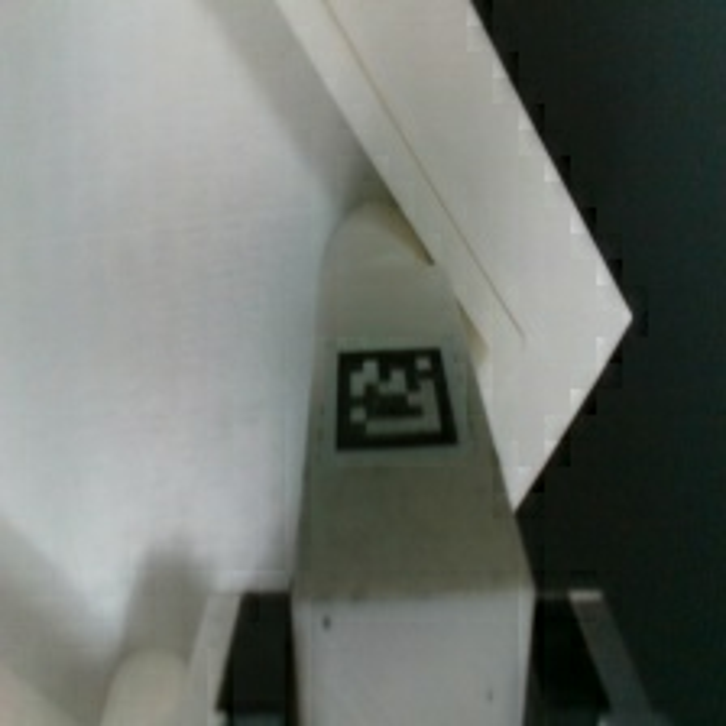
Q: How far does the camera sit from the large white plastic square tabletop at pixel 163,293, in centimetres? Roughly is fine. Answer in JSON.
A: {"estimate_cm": 15}
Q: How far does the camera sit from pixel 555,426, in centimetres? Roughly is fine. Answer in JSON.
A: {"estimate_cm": 14}
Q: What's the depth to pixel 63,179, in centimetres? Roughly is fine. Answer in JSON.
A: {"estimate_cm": 14}
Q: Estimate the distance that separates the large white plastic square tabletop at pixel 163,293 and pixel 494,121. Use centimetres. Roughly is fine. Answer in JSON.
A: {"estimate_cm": 9}
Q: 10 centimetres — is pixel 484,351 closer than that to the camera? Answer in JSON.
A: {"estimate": false}
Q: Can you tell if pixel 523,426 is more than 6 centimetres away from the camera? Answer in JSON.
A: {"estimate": true}
